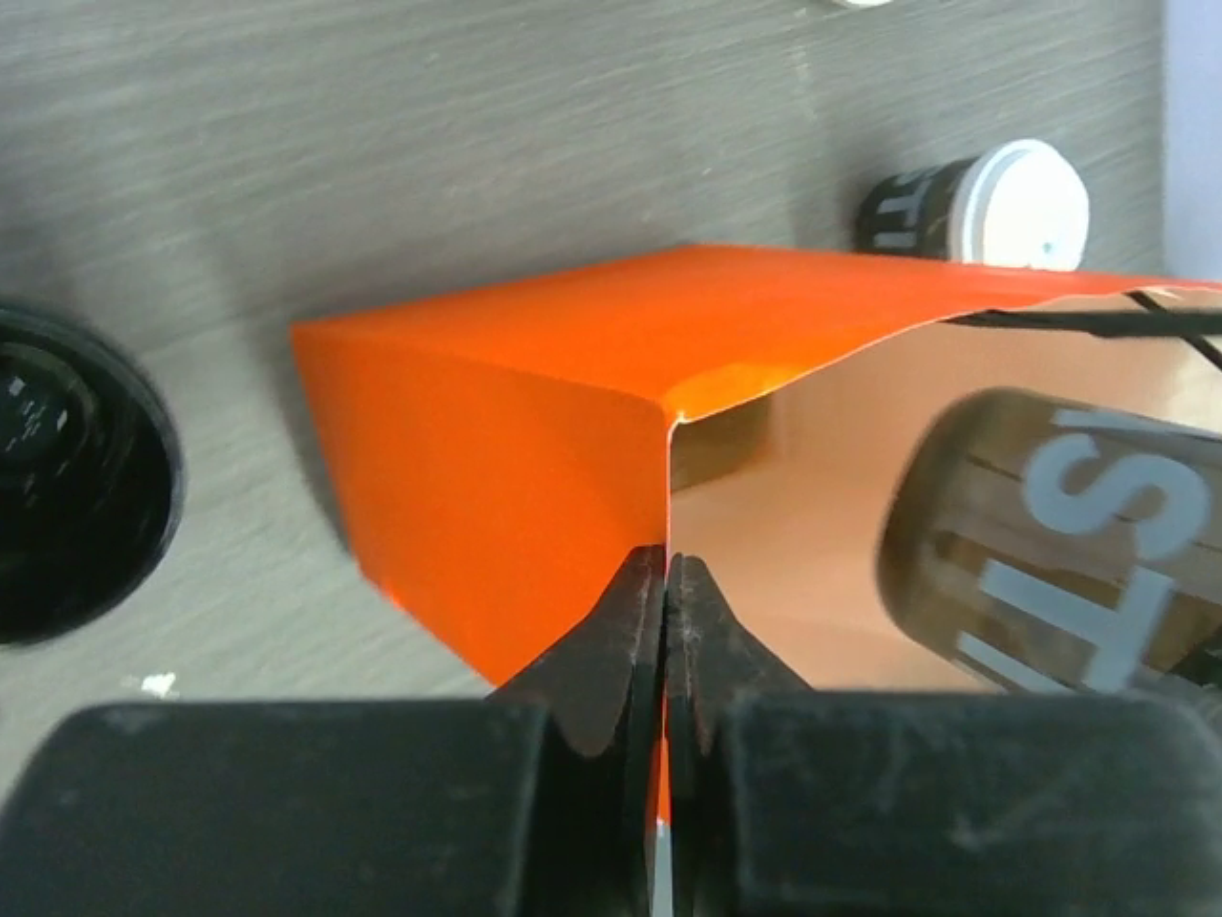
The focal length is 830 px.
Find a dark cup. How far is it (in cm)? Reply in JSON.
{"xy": [20, 430], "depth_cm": 27.4}
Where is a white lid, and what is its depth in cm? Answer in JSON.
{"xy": [1022, 205], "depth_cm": 42.2}
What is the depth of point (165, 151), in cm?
29.9
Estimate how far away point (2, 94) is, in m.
0.272
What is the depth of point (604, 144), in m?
0.395
